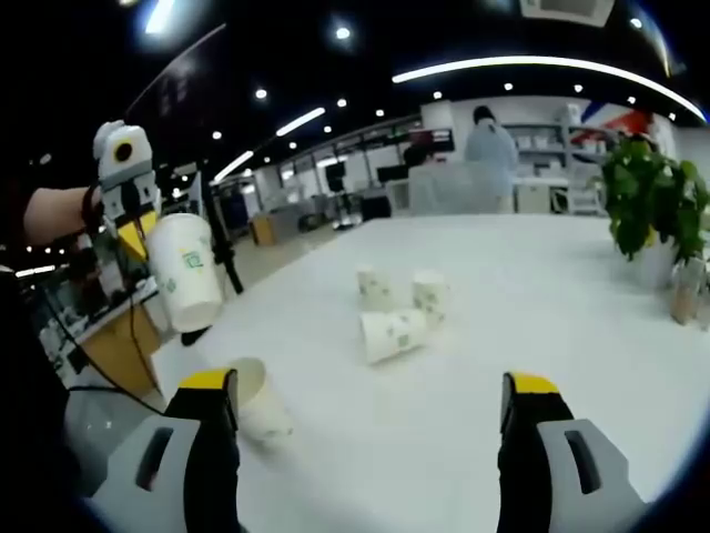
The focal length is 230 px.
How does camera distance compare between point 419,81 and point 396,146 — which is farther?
point 396,146

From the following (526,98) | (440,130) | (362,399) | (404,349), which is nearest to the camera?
(362,399)

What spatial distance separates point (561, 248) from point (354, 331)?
0.595 meters

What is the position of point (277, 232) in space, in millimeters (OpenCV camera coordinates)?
(-2006, -846, 5015)

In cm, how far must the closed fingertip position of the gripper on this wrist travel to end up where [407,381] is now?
16.3

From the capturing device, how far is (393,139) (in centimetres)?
494.9

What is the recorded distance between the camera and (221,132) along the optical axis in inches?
130.02

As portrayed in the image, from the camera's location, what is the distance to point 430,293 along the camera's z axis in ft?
1.043

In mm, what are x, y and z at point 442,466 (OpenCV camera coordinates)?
(68, 179, 150)

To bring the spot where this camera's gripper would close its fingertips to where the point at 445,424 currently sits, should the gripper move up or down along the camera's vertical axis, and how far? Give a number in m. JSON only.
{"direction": "down", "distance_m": 0.103}

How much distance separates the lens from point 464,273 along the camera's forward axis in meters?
0.495

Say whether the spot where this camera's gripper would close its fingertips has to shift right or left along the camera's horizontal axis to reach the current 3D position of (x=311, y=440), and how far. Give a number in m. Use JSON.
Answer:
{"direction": "left", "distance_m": 0.072}

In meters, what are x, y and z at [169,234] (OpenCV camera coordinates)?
(-0.160, -0.029, 0.139)

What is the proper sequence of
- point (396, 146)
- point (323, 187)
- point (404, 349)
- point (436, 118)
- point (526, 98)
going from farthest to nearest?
1. point (323, 187)
2. point (396, 146)
3. point (436, 118)
4. point (526, 98)
5. point (404, 349)

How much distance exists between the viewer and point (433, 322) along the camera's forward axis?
332mm

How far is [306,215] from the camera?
5.313m

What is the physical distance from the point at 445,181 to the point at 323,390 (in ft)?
3.521

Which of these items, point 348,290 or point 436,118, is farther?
point 436,118

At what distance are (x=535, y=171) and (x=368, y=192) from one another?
3444 mm

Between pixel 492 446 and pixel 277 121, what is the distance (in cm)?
517.5

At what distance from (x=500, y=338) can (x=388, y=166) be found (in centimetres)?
557.5

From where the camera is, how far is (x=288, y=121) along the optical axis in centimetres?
381.8

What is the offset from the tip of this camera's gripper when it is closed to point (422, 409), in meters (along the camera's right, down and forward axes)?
(0.049, 0.096, 0.093)

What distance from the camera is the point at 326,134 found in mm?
5109

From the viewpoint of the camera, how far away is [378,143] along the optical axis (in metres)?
5.103

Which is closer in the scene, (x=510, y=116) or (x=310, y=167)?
(x=510, y=116)

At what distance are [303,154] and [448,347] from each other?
6.054m
